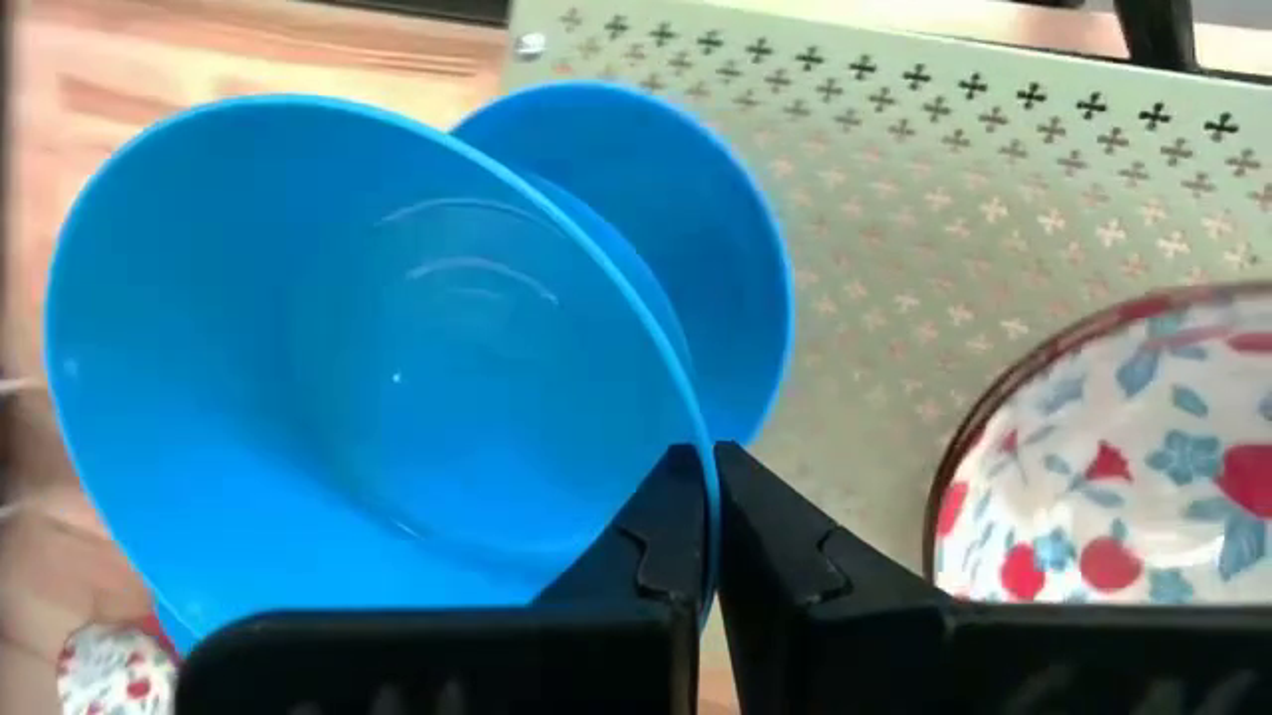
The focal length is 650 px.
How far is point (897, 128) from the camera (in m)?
0.192
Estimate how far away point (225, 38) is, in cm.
42.1
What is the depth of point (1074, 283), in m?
0.184
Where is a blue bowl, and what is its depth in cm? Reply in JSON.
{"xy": [585, 136], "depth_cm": 16.5}
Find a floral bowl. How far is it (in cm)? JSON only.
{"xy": [1058, 525], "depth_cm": 17.6}
